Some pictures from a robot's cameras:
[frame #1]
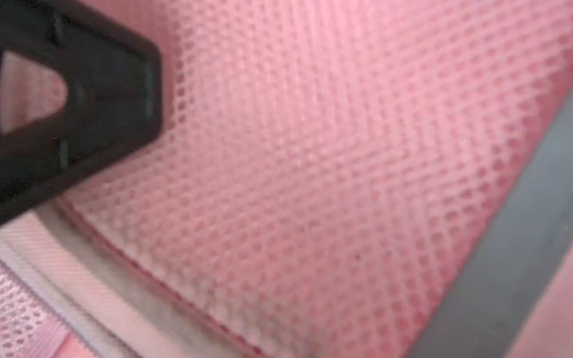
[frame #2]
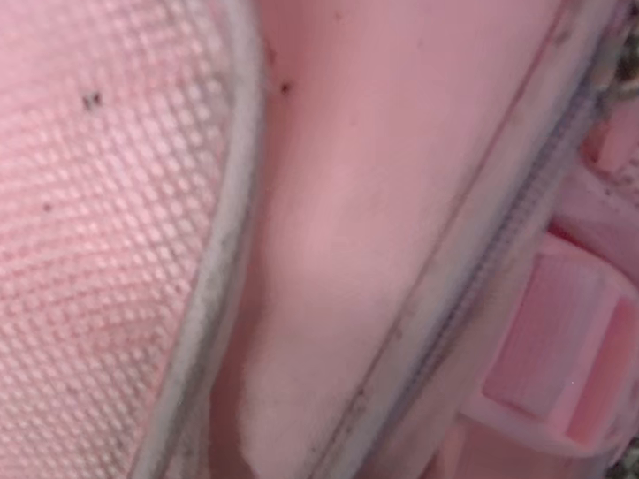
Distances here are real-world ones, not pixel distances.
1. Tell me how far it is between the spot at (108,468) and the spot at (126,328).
21 mm
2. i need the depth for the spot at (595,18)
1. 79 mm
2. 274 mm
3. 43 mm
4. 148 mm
1
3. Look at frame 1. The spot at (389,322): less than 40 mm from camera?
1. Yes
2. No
2
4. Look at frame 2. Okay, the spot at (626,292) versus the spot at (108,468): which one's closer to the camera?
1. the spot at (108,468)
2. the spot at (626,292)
1
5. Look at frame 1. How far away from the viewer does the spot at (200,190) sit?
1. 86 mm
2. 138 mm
1
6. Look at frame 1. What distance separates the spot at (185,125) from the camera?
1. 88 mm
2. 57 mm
1
